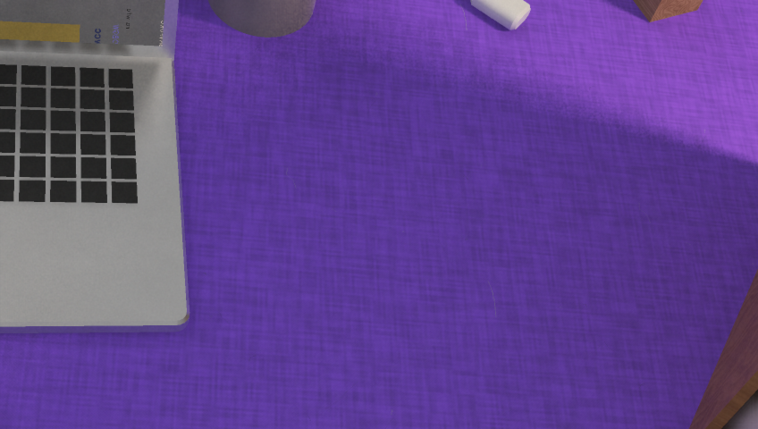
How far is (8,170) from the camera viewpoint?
85.3 centimetres

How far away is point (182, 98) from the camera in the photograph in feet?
3.06

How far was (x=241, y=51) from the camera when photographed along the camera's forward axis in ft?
3.18

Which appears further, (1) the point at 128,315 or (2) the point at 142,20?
(2) the point at 142,20

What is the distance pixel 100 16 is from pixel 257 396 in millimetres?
284

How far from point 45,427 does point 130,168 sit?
0.606ft

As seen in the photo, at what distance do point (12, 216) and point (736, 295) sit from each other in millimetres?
488

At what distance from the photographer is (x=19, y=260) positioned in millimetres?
818

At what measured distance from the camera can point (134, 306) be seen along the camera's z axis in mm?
817

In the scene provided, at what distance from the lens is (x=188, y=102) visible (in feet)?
3.06

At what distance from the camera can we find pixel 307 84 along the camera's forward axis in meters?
0.96

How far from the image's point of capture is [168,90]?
91.8cm

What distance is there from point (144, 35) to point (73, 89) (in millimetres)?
62

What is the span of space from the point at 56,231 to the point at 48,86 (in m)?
0.12

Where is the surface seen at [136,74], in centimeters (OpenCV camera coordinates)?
(-16.5, -9.5, 92.1)

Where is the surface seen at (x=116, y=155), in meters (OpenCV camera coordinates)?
(-0.170, -0.038, 0.878)

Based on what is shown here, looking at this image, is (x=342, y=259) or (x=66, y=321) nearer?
(x=66, y=321)

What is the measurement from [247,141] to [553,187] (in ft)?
0.72

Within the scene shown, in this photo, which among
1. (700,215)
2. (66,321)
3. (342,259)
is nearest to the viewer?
(66,321)

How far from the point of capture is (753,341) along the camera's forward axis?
81.1cm

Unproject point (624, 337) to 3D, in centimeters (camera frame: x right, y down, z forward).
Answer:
(16.2, 8.1, 89.5)

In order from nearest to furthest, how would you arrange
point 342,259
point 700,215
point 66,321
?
1. point 66,321
2. point 342,259
3. point 700,215

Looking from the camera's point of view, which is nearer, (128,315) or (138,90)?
(128,315)
